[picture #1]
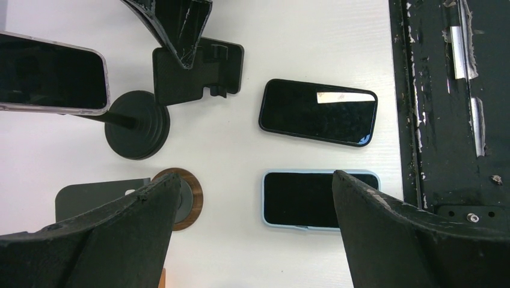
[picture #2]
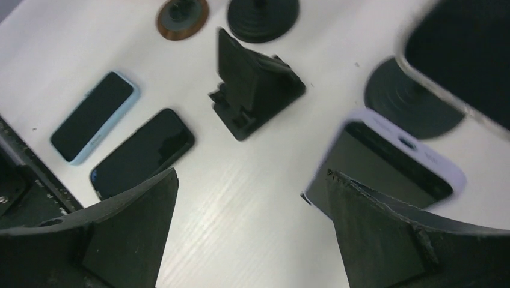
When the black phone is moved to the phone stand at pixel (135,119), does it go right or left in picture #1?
Left
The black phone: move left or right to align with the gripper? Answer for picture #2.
Right
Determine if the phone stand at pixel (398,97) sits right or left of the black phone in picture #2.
Right
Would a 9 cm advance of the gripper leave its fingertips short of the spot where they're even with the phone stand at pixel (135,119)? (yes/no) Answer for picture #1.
Yes
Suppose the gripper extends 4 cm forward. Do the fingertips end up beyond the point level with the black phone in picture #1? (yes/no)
No
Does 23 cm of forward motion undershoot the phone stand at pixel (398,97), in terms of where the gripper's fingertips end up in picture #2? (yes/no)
No
